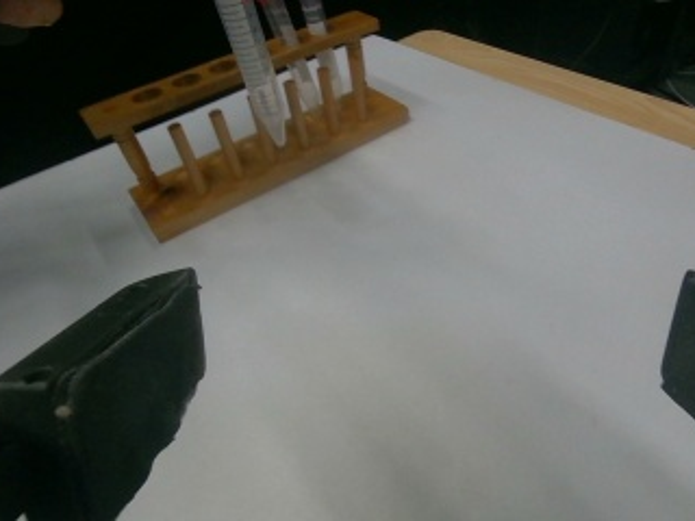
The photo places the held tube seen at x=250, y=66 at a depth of 23 centimetres.
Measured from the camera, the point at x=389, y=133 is 43 centimetres away.
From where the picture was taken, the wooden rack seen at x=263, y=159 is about 39 centimetres away.
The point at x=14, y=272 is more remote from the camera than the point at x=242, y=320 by 7 centimetres.
